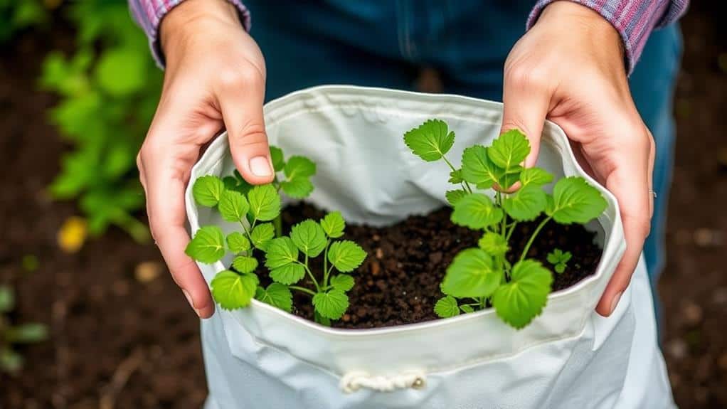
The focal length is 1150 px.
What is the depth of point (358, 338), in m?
0.759
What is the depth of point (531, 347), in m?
0.791
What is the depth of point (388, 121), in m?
0.932
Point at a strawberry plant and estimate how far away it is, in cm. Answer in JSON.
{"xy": [500, 220], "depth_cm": 82.1}
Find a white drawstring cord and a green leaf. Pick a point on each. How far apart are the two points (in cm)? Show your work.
White drawstring cord: at (382, 381), depth ≈ 78.3 cm
Green leaf: at (523, 294), depth ≈ 74.9 cm
Gap in the image plane ≈ 11.1 cm
Depth gap = 78.3 - 74.9 = 3.4 cm
Straight-line distance = √(gap in the image plane² + depth gap²) = √(11.1² + 3.4²) = 11.6 cm
